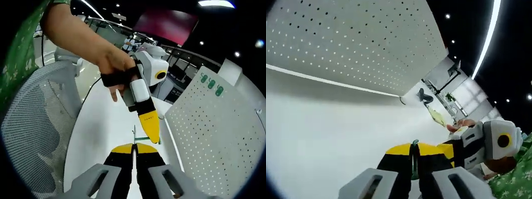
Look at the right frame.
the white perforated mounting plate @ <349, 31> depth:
19.3 cm.
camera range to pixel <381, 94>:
49.3 cm.
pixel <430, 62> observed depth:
48.6 cm.
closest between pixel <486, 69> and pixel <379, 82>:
Pixel <379, 82>.
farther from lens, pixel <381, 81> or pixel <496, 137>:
Pixel <381, 81>.
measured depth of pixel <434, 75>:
524.2 cm.
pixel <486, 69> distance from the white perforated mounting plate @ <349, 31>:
466.6 cm.
